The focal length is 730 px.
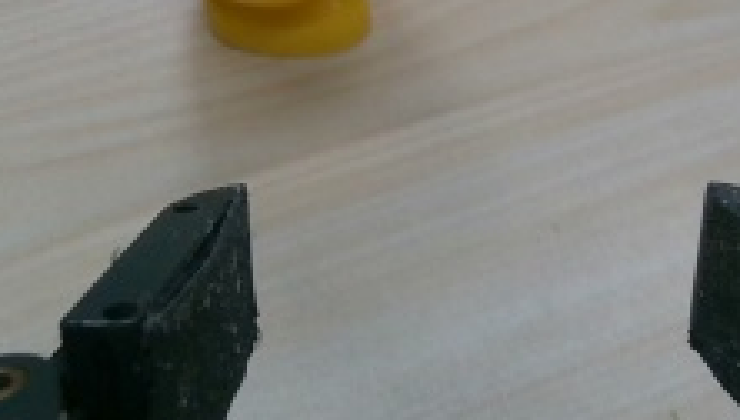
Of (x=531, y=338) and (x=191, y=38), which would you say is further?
(x=191, y=38)

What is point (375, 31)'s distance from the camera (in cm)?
22.6

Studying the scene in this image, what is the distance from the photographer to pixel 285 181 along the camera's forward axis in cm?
19.5

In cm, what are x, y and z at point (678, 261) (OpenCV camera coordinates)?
(7.8, 1.3, 17.9)

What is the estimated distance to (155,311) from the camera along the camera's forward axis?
0.07 m

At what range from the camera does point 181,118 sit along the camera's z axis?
20.9 cm

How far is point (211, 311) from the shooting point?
84 millimetres

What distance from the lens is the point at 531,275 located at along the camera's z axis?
6.99 inches

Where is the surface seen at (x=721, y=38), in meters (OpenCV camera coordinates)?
(0.113, -0.055, 0.222)

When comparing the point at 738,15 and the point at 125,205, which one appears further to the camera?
the point at 738,15

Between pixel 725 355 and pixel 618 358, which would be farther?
pixel 618 358

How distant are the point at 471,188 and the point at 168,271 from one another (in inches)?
4.92

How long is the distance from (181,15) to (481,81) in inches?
3.88

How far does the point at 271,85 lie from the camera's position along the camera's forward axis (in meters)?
0.21

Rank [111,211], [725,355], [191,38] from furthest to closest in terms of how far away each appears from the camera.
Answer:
[191,38], [111,211], [725,355]

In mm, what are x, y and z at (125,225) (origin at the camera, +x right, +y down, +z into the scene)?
(-62, 4, 189)

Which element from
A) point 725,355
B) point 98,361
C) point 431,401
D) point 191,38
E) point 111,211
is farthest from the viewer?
point 191,38

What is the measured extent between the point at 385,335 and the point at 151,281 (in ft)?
0.33

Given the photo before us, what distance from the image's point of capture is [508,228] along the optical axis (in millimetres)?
185

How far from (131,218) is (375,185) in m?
0.06

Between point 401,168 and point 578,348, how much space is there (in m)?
0.07

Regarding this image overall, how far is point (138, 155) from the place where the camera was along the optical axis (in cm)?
20.2

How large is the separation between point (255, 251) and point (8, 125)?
85 millimetres
